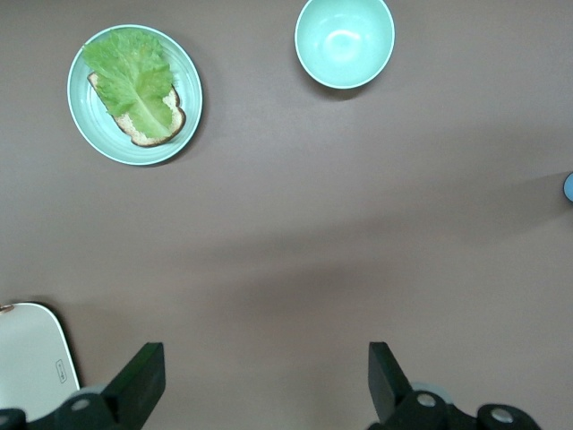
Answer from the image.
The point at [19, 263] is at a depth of 57.7 centimeters.
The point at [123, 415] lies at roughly 11.4 centimeters from the camera.
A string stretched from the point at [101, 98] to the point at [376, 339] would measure 58.3 centimeters.
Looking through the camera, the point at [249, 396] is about 61.5 centimeters away.
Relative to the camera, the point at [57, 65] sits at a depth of 52.5 centimeters.
